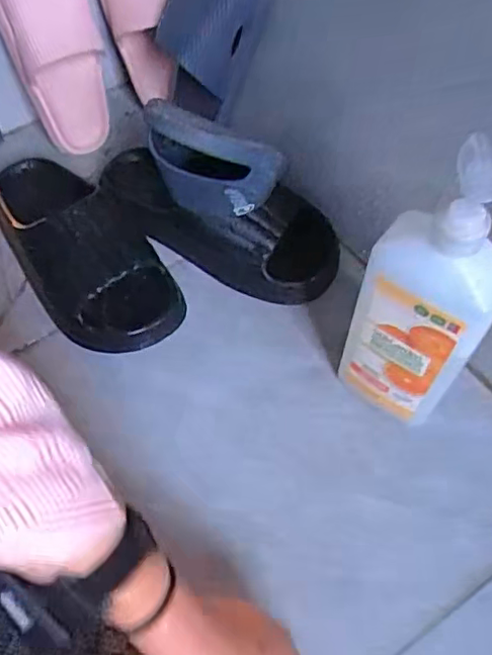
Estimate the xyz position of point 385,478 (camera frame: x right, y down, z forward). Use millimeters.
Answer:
(117, 128, 523)

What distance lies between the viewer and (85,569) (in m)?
0.307

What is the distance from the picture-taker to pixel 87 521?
0.993 ft

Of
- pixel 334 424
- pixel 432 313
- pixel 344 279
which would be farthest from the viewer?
pixel 344 279

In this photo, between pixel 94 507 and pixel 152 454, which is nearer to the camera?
pixel 94 507

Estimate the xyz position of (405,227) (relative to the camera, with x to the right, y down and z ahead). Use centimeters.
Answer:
(10.2, -6.5, 39.3)

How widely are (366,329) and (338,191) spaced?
8.19 inches

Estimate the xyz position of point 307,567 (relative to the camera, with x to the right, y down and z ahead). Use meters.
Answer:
(0.048, 0.191, 0.490)

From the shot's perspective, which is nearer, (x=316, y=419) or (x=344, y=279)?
(x=316, y=419)

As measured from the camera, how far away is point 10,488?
0.276 m

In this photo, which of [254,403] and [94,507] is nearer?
[94,507]

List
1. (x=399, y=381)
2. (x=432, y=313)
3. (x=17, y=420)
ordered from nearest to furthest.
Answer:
(x=17, y=420) < (x=432, y=313) < (x=399, y=381)

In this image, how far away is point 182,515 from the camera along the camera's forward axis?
19.93 inches

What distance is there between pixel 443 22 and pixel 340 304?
0.258 metres

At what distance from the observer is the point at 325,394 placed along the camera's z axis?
56.0 cm

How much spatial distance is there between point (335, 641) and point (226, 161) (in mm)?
372

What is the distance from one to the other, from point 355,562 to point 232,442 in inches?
5.45

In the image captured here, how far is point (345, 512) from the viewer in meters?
0.512

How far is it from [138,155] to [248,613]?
0.492 meters

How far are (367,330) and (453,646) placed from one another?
239mm

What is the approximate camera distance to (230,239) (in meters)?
0.577

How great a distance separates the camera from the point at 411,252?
1.261 feet

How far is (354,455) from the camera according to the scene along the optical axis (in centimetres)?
53.3
